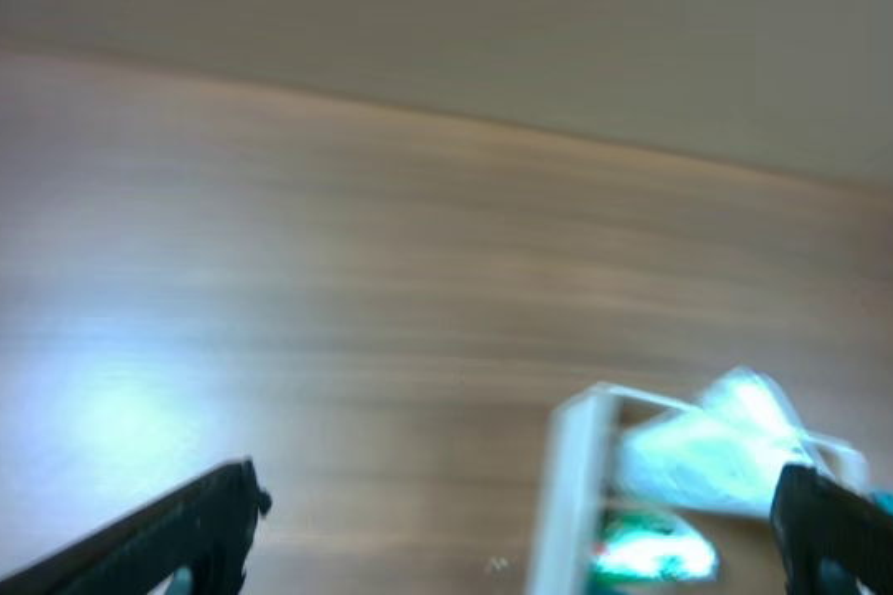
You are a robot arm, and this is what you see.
Query: Say how far the tool tip is from the green soap packet.
Result: 315 millimeters
